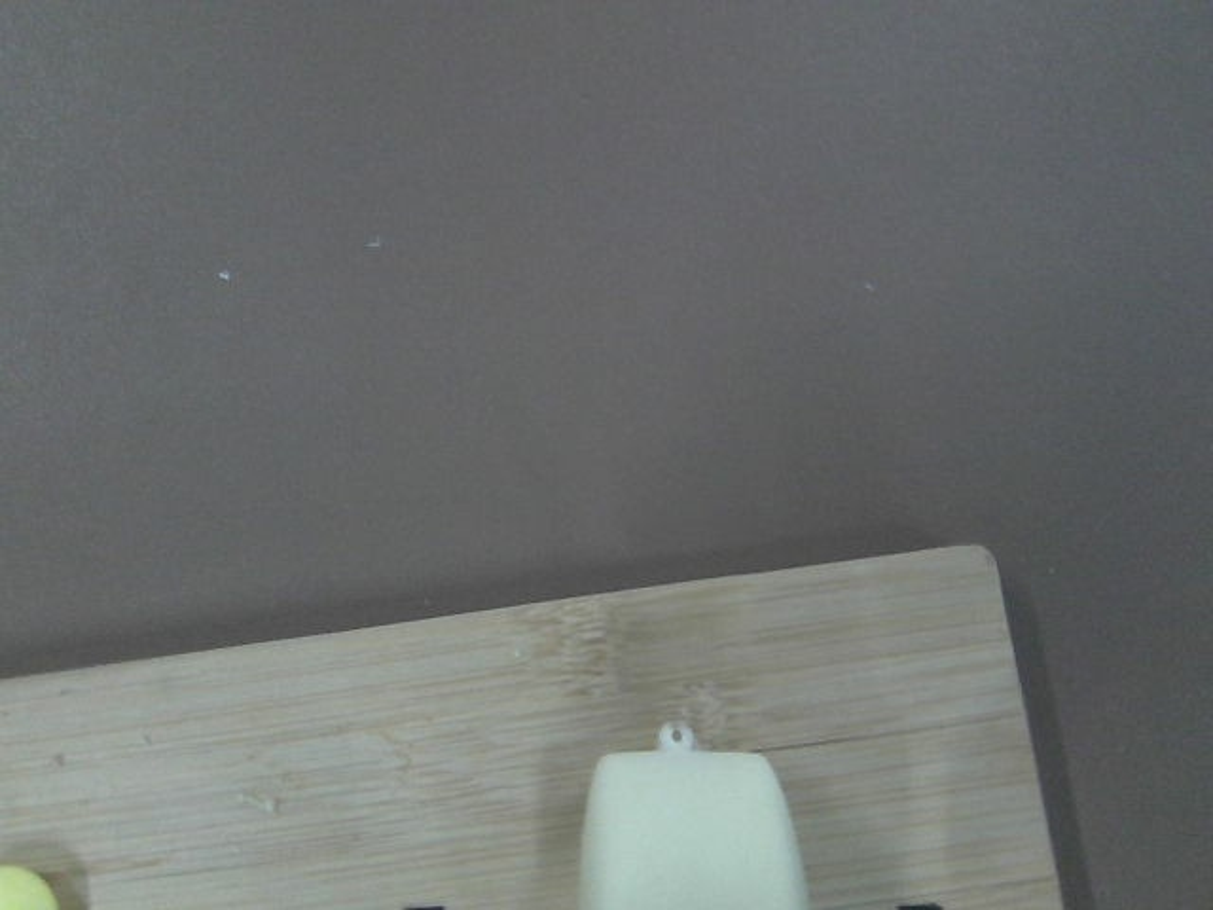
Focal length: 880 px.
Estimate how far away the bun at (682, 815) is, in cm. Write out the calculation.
Physical span ≈ 3.4 cm
Endpoints: (584, 815), (791, 815)
Apparent span = 791 − 584 = 207 px
Depth = focal length × physical span / apparent span = 880 × 3.4 / 207 = 14.5 cm
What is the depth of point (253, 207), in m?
0.208
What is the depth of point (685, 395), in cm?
20.0
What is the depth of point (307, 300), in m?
0.205
